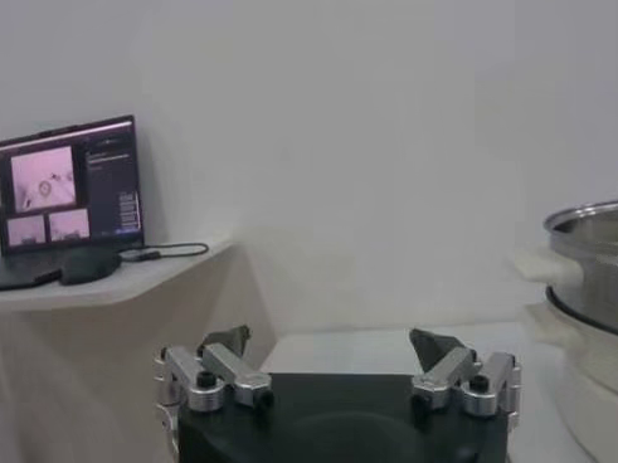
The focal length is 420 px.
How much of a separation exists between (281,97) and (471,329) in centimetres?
52.2

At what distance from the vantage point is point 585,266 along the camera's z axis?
342 millimetres

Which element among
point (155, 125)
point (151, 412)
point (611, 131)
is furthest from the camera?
point (151, 412)

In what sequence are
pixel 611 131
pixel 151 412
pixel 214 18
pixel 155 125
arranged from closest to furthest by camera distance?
pixel 611 131
pixel 214 18
pixel 155 125
pixel 151 412

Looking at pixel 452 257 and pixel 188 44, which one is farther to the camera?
pixel 188 44

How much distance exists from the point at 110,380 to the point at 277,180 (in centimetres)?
61.5

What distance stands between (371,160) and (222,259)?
1.152 feet

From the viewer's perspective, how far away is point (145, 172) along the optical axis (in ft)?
2.757

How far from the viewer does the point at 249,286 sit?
2.696ft

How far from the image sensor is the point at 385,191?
726 millimetres

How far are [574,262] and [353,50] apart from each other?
0.510 m

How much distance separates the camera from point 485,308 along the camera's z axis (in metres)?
0.712

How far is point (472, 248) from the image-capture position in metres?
0.704

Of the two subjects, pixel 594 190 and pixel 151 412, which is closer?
pixel 594 190

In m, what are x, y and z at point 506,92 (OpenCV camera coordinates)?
(0.318, -0.223, 0.657)

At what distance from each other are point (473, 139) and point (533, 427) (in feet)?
1.430

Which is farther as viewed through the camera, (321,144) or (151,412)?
(151,412)

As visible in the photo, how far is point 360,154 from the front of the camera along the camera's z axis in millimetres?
728

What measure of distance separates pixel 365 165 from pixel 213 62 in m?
0.343

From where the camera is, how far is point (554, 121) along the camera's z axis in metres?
0.647

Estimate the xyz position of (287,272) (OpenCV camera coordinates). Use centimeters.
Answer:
(-4.1, 7.8, 79.6)

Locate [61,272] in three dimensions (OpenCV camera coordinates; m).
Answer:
(-0.366, 0.060, 0.612)

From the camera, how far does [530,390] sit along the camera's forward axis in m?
0.510
